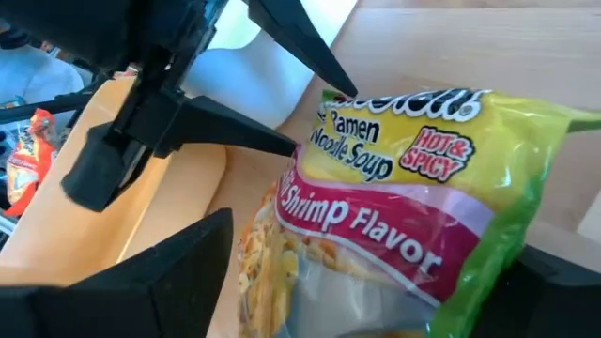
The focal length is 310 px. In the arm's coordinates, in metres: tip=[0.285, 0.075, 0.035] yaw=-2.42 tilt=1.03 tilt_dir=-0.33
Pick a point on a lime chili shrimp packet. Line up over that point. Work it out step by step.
Lime chili shrimp packet: pixel (382, 238)
Spot straight below the gripper: (330, 220)
Gap right in the image ≈ 0.030 m
Gap up in the image ≈ -0.016 m
Image right, in the arm's axes = (cos(yaw), sin(yaw)) = (cos(-2.42), sin(-2.42)) = (-0.751, -0.661)
Image up, in the arm's axes = (-sin(yaw), cos(yaw)) = (0.661, -0.751)
Move = gap right * image right + gap up * image up = 0.030 * (-0.751, -0.661) + (-0.016) * (0.661, -0.751) = (-0.033, -0.008) m
New position = tip + move = (0.285, 0.075) + (-0.033, -0.008) = (0.252, 0.067) m
Distance to move = sqrt((-0.033)^2 + (-0.008)^2) = 0.034 m
Lined up before moving (within 0.02 m)? 0.034 >= 0.02, so no
